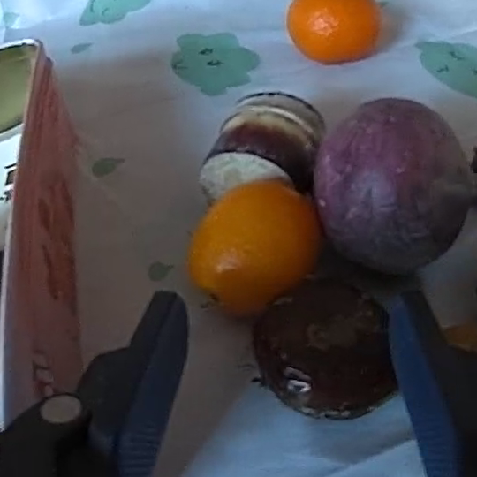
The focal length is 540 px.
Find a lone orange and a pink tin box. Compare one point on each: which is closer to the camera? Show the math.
Lone orange: pixel (334, 24), depth ≈ 25.0 cm
Pink tin box: pixel (36, 185), depth ≈ 15.0 cm
Depths: 15.0 < 25.0
Answer: pink tin box
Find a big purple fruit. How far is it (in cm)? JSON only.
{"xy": [394, 185], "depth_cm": 14.0}
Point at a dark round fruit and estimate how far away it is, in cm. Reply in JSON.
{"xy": [328, 348], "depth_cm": 12.0}
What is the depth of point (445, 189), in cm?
14.1
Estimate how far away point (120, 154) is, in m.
0.219
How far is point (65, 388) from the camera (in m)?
0.123
